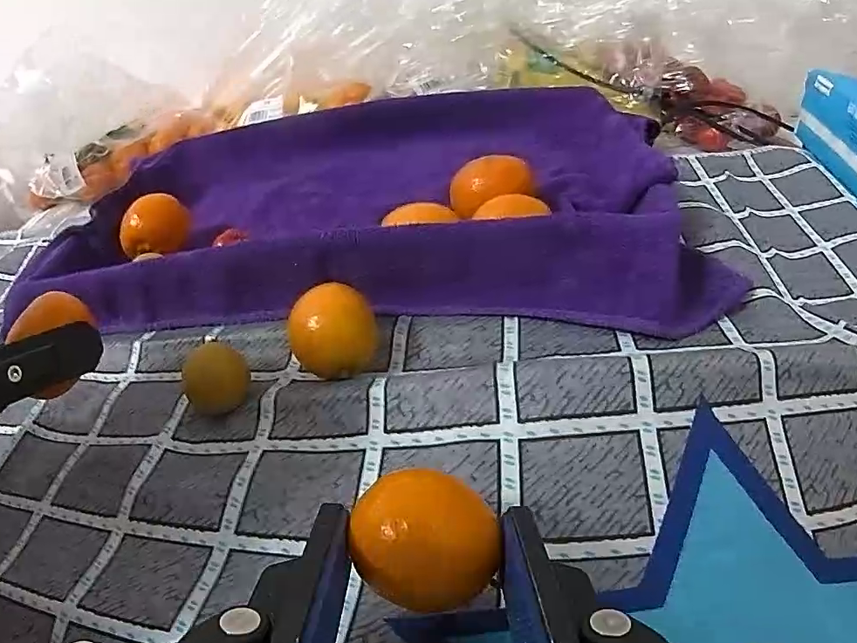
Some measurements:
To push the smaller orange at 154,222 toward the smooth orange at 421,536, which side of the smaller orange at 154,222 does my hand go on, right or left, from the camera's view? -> Left
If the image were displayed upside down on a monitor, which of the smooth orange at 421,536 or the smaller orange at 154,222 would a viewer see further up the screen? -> The smooth orange
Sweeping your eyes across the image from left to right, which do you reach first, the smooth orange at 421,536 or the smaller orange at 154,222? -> The smaller orange
